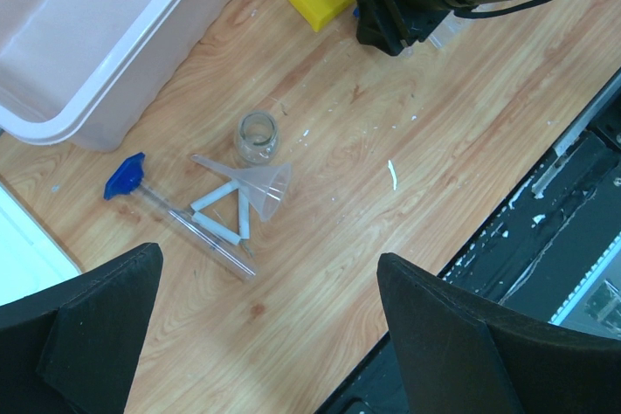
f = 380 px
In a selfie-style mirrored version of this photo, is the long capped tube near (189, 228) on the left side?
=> no
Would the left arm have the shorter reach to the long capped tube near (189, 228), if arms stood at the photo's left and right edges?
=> yes
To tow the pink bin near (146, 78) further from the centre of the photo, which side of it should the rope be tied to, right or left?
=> left
